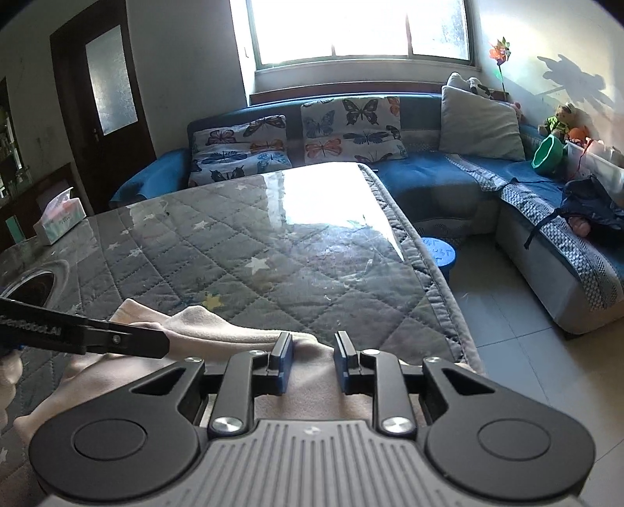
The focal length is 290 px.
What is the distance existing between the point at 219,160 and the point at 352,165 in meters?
1.310

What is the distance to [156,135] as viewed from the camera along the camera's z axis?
69.82 inches

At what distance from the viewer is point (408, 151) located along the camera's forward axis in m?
1.662

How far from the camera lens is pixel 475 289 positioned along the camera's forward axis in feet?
3.707

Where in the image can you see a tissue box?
[59,220]

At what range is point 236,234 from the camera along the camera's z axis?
336mm

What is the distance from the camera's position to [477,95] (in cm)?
144.3

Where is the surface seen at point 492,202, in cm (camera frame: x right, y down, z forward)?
(89.9, -33.5, 121.9)

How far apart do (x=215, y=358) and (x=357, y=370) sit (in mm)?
99

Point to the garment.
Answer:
(218,328)

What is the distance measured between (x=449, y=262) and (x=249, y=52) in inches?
86.00

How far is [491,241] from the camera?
1.358m

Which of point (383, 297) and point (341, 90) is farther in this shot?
point (341, 90)

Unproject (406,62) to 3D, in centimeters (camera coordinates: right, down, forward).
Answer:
(82.3, -181.9, 197.1)

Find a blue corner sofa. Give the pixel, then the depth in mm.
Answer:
(429,172), 1340 mm

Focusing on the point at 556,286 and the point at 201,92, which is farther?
the point at 201,92

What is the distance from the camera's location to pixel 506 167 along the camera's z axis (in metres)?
1.303

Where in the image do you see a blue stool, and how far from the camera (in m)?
(441, 252), 1.042 m

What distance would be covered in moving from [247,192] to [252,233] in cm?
14.3

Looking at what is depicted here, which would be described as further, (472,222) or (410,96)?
(410,96)

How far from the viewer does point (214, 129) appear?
5.309ft

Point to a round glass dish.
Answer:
(31, 285)
